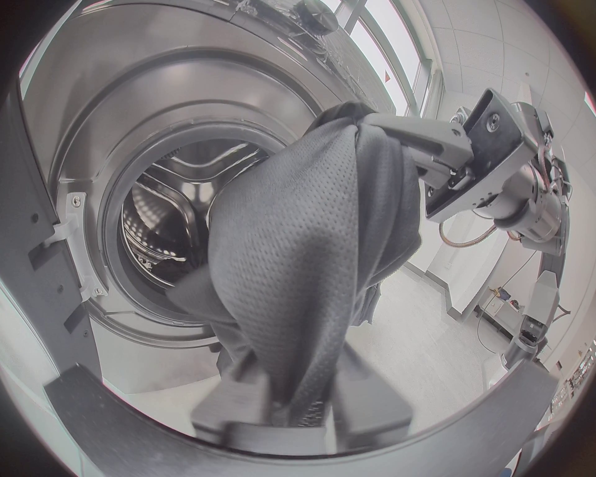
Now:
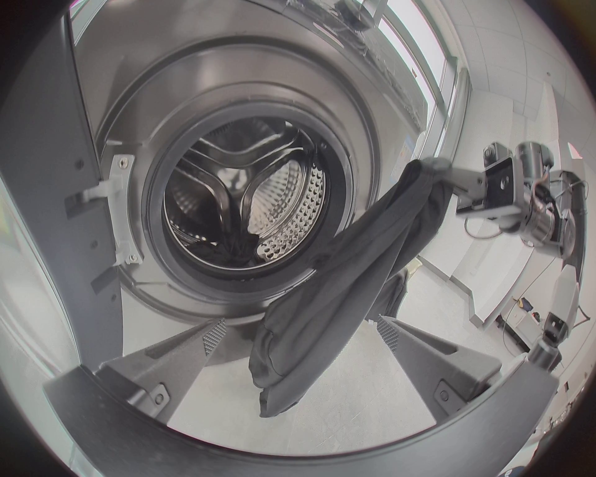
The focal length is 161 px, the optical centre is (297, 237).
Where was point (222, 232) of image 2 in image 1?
[190, 247]
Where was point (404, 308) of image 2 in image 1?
[379, 309]
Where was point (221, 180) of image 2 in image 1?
[185, 195]
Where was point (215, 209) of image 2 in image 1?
[181, 223]
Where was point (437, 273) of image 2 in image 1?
[412, 269]
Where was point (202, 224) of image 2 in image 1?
[170, 239]
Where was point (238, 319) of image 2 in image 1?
[209, 338]
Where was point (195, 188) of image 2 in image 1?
[161, 202]
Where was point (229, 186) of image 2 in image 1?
[193, 200]
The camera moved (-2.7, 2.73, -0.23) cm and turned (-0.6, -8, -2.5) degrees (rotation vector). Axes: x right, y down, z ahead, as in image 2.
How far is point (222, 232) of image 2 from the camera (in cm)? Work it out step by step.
In image 1: (190, 247)
Lens distortion: too large to triangulate
Estimated depth ≈ 46.6 cm
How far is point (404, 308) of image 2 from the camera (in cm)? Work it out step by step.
In image 1: (379, 309)
Lens distortion: too large to triangulate
Estimated depth ≈ 90.4 cm
